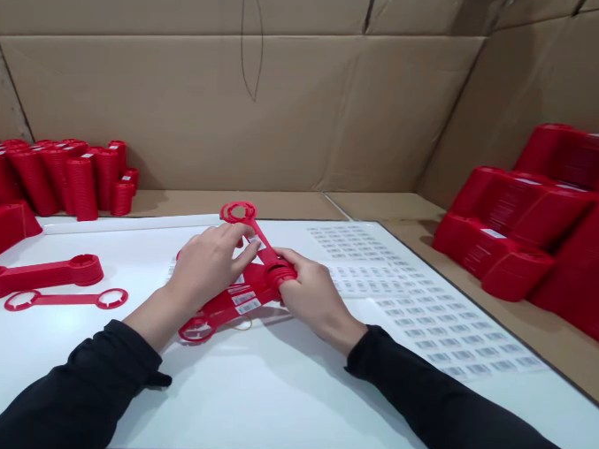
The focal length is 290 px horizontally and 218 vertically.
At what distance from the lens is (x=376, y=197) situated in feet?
4.16

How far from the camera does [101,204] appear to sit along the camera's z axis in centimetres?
51.4

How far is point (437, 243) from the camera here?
0.58m

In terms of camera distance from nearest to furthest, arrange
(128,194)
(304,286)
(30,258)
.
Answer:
(304,286)
(30,258)
(128,194)

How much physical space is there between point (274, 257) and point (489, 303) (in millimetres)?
294

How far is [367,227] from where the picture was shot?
0.63m

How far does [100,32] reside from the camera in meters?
0.43

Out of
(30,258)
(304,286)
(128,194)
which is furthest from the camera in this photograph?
(128,194)

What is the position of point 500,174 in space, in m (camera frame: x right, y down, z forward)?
(0.289, -0.106, 0.525)

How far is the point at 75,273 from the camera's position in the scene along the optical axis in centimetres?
33.0

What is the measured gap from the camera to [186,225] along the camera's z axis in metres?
0.53

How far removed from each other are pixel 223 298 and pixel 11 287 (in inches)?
10.85

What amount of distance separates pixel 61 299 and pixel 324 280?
0.33 meters

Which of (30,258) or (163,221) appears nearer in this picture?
(30,258)

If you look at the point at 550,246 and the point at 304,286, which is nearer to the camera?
the point at 304,286

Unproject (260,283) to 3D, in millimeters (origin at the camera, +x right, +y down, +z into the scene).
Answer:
(-45, 86, 330)

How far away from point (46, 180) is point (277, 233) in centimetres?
47.4

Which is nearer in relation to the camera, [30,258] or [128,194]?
[30,258]

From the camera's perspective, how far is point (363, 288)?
1.451 ft

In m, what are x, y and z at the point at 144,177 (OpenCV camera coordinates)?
(-0.377, -0.151, 0.628)

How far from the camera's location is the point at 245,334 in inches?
13.34

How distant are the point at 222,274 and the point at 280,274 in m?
0.07

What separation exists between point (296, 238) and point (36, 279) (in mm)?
410
